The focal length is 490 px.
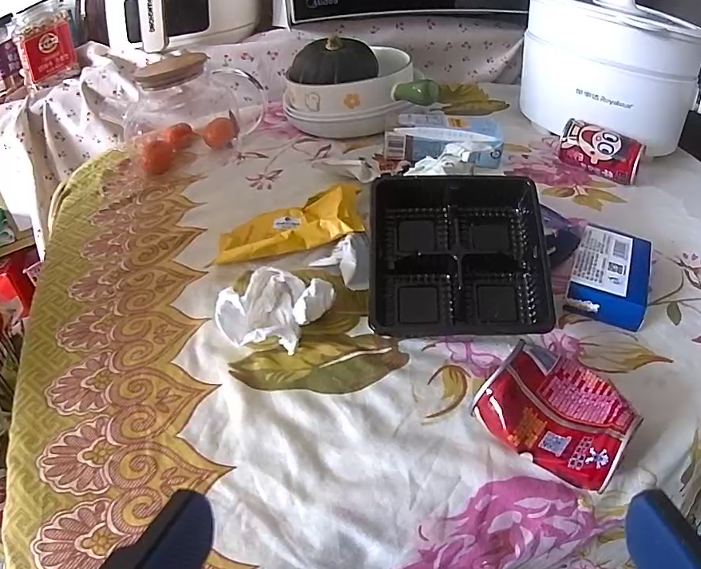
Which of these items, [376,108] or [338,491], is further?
[376,108]

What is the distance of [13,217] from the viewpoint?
2.260ft

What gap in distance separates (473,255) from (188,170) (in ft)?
1.19

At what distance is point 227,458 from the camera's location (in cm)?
25.6

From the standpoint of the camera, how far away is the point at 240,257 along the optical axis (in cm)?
37.0

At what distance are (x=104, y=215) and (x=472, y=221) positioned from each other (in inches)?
14.83

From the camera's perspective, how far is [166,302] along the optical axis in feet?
1.19

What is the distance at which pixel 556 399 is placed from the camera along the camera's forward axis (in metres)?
0.24

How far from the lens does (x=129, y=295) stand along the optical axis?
0.37 metres

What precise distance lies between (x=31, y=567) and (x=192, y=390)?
0.15 meters

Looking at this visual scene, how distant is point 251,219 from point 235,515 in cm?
27.5

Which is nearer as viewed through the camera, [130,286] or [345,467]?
[345,467]

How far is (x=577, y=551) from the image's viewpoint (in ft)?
0.82

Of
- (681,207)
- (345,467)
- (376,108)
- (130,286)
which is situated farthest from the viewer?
(376,108)

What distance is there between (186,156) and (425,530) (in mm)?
503

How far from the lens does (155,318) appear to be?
0.35 meters

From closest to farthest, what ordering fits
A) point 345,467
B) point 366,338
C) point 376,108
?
1. point 345,467
2. point 366,338
3. point 376,108

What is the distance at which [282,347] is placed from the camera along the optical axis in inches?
12.51

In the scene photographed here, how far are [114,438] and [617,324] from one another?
1.104 ft

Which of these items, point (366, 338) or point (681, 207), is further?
point (681, 207)

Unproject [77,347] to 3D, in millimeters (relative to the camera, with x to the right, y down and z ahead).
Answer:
(-210, 40, 333)

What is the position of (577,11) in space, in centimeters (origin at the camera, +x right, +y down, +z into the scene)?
(22.1, -29.7, 41.8)

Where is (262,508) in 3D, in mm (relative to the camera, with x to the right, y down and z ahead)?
(-48, 113, 232)
